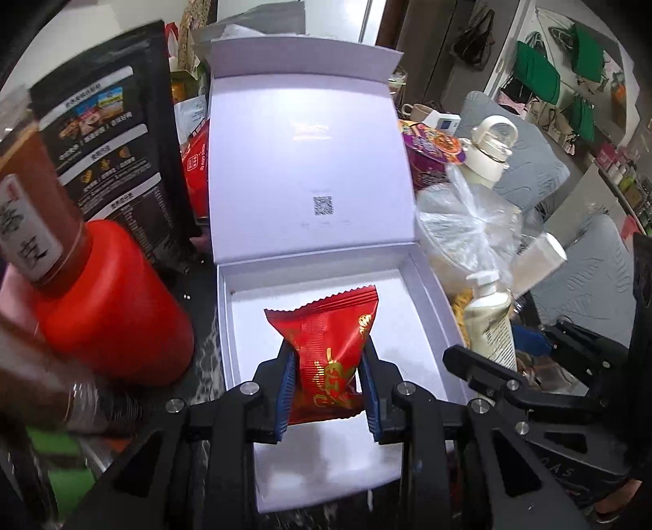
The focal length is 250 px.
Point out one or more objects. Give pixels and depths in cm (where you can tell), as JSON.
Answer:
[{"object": "red-capped jar", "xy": [110, 301], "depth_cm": 10.4}, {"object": "black printed pouch", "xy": [110, 130]}, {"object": "open lilac gift box", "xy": [412, 285], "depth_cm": 29.6}, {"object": "red foil snack packet", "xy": [330, 338], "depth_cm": 10.2}]

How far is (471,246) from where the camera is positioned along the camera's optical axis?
23.8 cm

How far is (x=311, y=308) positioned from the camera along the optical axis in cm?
11.2

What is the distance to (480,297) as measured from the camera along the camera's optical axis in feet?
0.412

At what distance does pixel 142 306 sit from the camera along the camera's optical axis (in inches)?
5.31

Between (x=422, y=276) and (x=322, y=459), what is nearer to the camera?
(x=322, y=459)

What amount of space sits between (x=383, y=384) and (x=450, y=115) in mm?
623

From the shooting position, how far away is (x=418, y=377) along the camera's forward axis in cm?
24.7

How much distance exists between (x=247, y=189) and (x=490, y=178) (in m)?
0.428

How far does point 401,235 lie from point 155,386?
0.313 m

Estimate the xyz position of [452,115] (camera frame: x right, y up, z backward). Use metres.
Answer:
(0.307, 0.385, -0.453)

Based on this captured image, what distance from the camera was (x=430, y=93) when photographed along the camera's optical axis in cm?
207.9

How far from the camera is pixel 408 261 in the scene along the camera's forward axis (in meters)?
0.296

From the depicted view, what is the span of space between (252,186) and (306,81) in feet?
0.496

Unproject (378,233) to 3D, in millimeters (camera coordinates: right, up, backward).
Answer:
(57, 45, -260)

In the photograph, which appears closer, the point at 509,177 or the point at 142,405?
the point at 142,405

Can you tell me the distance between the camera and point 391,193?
262 millimetres

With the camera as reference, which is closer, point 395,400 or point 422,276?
point 395,400
